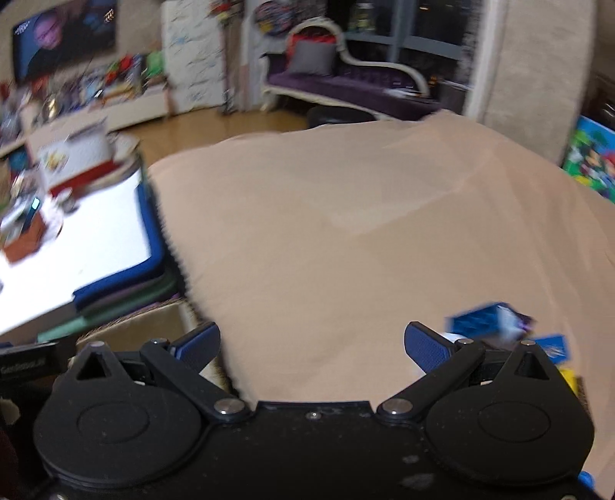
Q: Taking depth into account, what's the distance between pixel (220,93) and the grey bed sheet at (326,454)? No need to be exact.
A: Not in frame
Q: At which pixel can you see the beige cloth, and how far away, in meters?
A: (346,230), 0.43 metres
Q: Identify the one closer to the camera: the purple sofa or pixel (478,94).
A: Pixel (478,94)
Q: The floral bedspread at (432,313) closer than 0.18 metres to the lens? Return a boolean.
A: Can't see any floral bedspread
